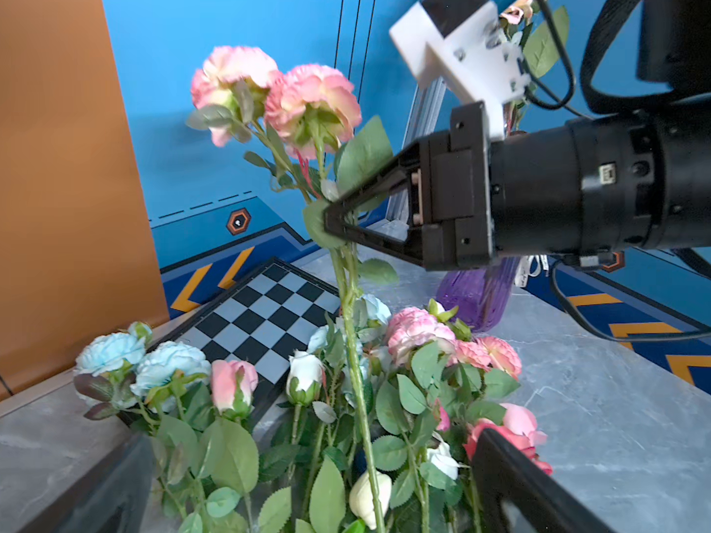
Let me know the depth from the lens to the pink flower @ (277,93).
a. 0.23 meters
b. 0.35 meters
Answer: a
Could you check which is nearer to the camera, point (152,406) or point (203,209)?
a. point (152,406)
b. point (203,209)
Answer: a
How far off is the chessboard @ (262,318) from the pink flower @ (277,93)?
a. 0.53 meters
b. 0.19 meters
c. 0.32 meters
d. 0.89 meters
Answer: c
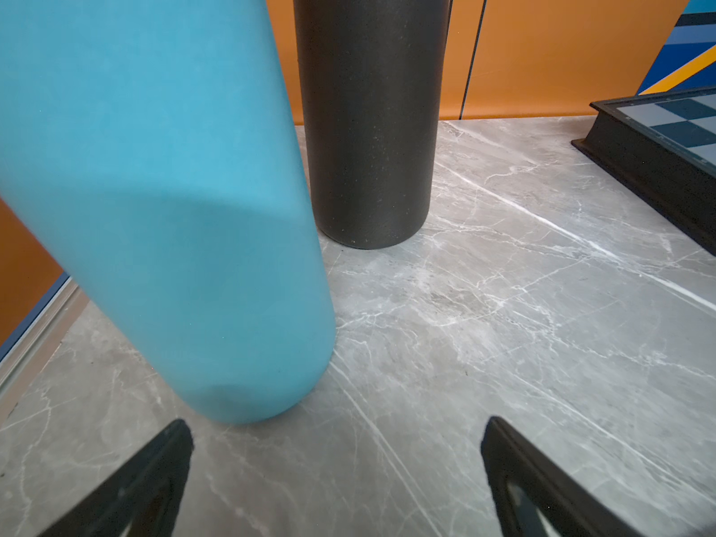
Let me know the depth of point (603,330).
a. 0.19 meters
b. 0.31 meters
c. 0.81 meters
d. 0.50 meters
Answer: a
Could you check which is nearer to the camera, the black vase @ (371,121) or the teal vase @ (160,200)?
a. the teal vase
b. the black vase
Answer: a
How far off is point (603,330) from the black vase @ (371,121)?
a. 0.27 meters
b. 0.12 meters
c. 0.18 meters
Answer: c
